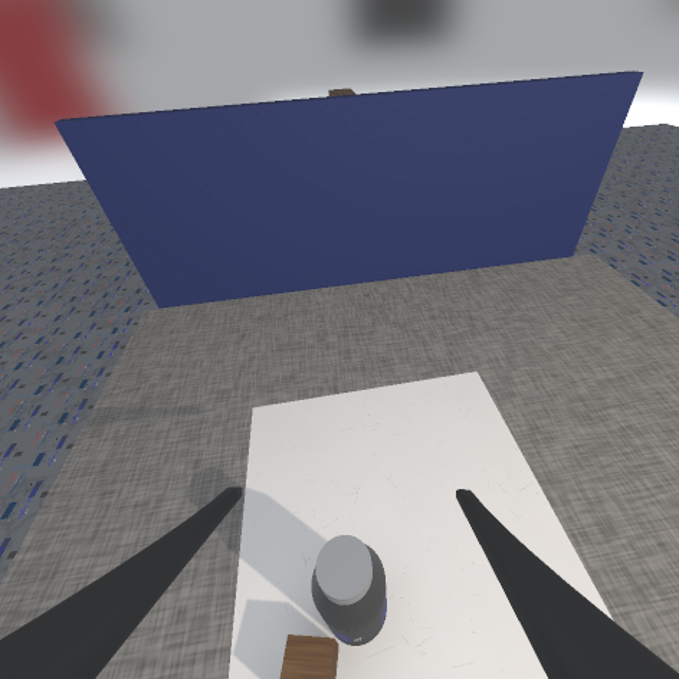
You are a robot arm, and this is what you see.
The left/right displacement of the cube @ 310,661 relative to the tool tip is 27 mm to the left.
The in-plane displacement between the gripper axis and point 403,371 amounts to 47 mm to the right and 29 mm up.
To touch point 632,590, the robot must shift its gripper 197 mm to the right, 114 mm down and 102 mm forward.
